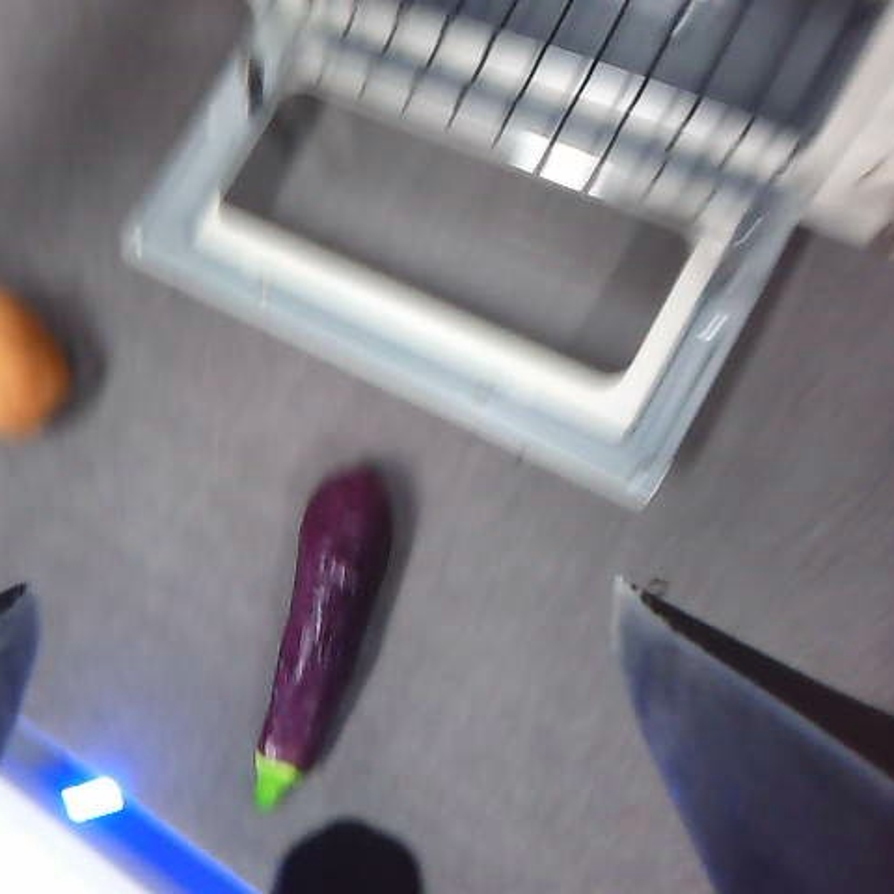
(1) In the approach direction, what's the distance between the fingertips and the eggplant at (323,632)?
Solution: 219 millimetres
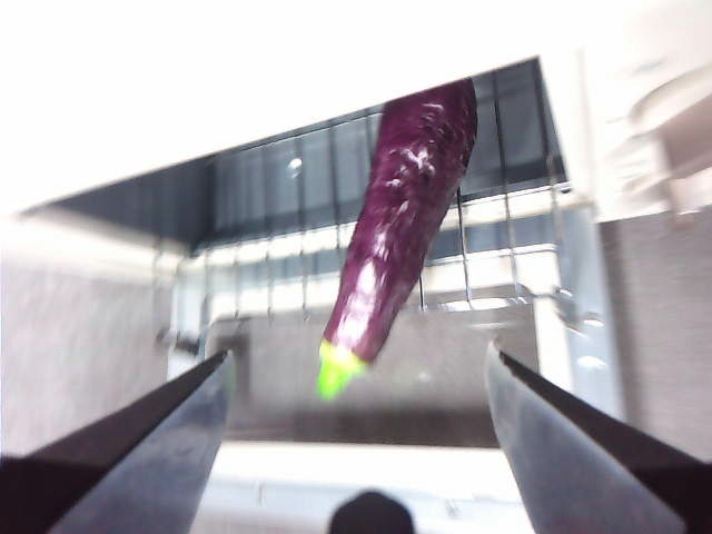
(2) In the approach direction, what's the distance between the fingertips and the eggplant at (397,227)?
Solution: 98 millimetres
